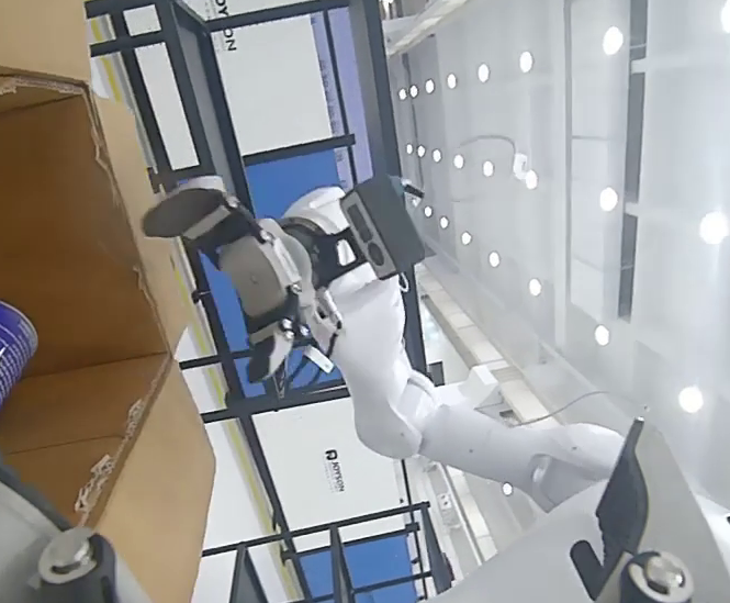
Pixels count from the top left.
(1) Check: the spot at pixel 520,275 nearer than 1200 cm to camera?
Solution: yes
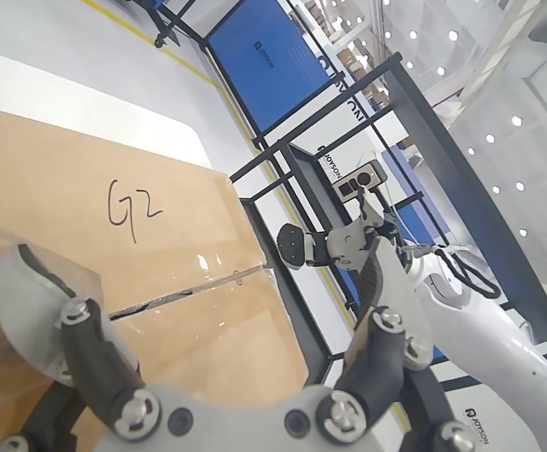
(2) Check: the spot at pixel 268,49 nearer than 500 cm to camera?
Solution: yes
